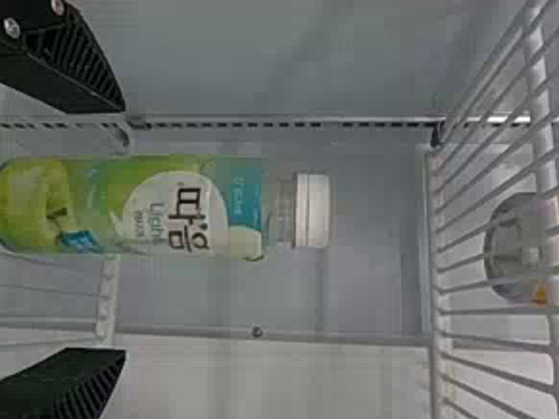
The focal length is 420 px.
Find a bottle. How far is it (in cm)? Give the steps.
Position in the image: (198, 206)
Opposite edges: (157, 253), (161, 157)
Size in pixels = √((161 − 157)² + (253 − 157)²) = 96 px
True size ≈ 5.0 cm
Distance from the camera = focal length × true size ÷ size in pixels = 420 × 5.0 ÷ 96 = 21.9 cm
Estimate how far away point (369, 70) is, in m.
0.291
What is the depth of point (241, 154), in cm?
41.6
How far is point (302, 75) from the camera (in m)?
0.302
